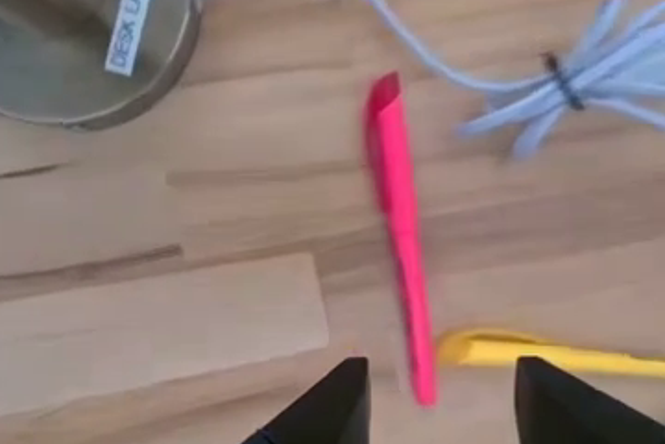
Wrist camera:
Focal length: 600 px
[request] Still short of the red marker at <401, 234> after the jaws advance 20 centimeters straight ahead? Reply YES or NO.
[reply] NO.
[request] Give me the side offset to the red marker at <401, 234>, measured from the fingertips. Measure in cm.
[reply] 0.7 centimeters left.
